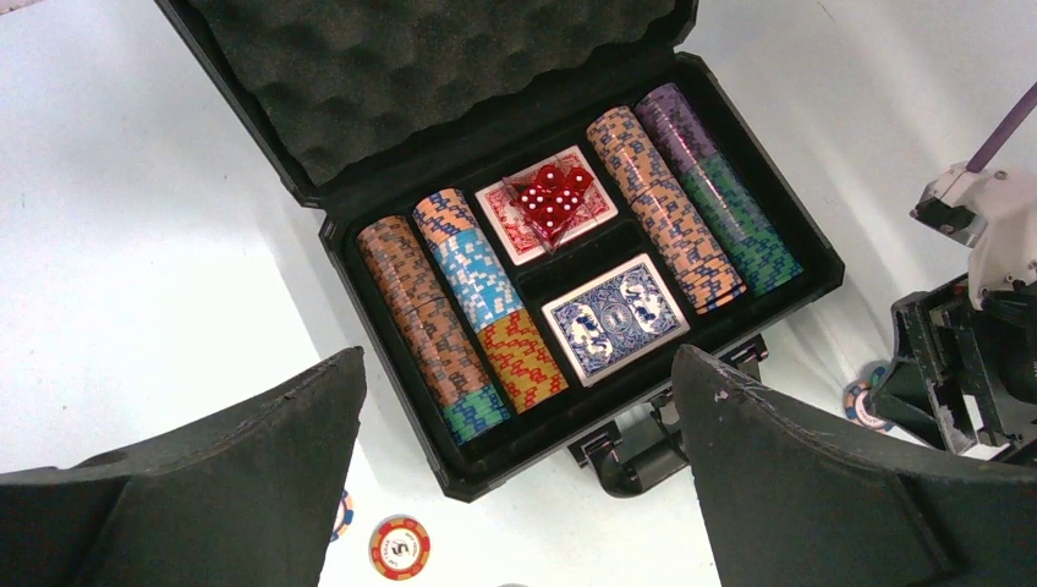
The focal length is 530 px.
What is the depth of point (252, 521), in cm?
8.7
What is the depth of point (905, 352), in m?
0.323
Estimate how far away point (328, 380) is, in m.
0.121
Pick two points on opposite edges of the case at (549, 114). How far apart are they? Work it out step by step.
Actual size ≈ 31.4 cm
Opposite edges: (326, 246), (686, 35)
Size in the image = √((686 − 326)² + (246 − 35)²) = 417 px
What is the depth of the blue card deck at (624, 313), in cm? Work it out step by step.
Actual size ≈ 8.8 cm
Opposite edges: (563, 347), (667, 290)
Size in the image = √((667 − 563)² + (347 − 290)²) = 119 px
Distance from the camera = focal length × actual size / size in the image = 530 × 8.8 / 119 = 39.2 cm
